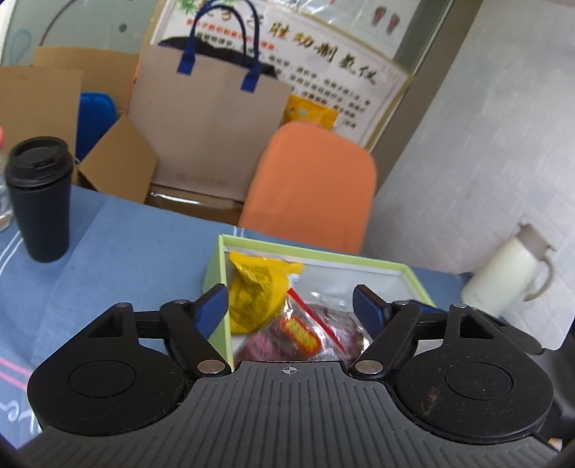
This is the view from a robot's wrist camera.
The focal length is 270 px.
which is deeper pixel column 378, row 242 or pixel column 486, row 275
Answer in a sentence.

Pixel column 378, row 242 is further.

So is pixel column 230, row 303 further from the camera than 5in, would you say? Reply YES or NO.

YES

Which one is deeper in the image, pixel column 269, row 255 or pixel column 169, row 181? Answer in a sentence.

Pixel column 169, row 181 is more distant.

What's the camera's distance to pixel column 141, row 22? Roughly is fine. Tell me briefly.

Somewhere near 24in.

Let me check the distance from pixel column 169, row 181 to pixel column 486, row 275. Roughly is fine. Answer in a sentence.

It's about 34in.

Find the distance between pixel column 269, row 255 and pixel column 230, row 303. Roughly is fine. Answer in a sentence.

I get 3in.

quick q: pixel column 166, row 239 under 9.2in from the cam? Reply YES or NO.

NO

Estimate the real-world distance between pixel column 378, row 242 and pixel column 141, row 22. Roughly is fine. Tell me briefly.

Around 51in, point to point.

